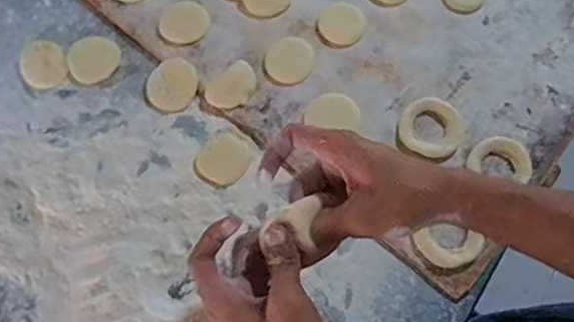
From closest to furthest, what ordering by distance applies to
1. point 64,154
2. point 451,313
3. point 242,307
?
point 242,307, point 451,313, point 64,154

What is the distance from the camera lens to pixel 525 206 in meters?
0.378

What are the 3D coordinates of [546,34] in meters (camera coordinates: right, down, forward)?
(0.292, -0.141, 0.597)

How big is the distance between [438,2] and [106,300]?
1.471ft

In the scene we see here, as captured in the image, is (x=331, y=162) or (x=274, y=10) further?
(x=274, y=10)

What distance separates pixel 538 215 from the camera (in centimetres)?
37.8

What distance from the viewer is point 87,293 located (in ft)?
1.742

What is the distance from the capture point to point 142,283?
0.528 meters

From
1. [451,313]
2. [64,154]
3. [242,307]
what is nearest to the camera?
[242,307]

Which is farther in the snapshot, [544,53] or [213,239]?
[544,53]

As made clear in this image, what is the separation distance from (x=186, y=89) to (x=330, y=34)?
6.46 inches

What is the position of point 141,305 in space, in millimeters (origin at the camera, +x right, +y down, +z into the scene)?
(-121, 121, 520)

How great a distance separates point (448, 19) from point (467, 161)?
0.167 meters

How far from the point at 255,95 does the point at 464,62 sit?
22.7 centimetres

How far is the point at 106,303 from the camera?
52.2 cm

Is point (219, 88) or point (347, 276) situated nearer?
point (347, 276)

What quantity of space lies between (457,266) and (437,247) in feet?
0.082

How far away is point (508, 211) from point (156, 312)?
311 millimetres

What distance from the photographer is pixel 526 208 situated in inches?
14.90

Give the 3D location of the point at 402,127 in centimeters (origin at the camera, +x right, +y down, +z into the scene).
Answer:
(11.8, -3.4, 56.1)

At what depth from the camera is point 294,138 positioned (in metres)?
0.416

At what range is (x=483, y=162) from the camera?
0.552 metres

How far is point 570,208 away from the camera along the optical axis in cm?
37.7
